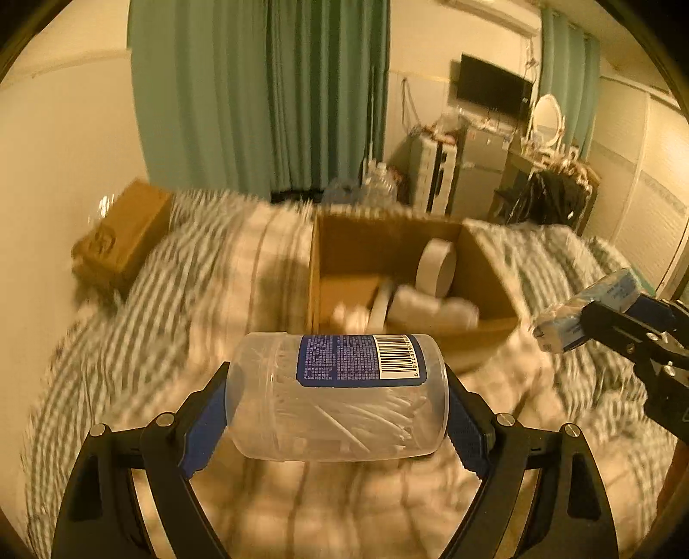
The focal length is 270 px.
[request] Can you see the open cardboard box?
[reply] yes
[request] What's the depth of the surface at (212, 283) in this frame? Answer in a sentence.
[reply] The camera is 33.8 cm from the surface at (212, 283).
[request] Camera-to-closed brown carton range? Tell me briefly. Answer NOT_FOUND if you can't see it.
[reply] Roughly 33.4 cm from the viewpoint.
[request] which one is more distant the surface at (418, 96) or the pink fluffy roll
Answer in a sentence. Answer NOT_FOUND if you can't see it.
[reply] NOT_FOUND
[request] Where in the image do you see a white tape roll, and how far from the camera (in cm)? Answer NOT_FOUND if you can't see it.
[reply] (435, 267), 32.0 cm
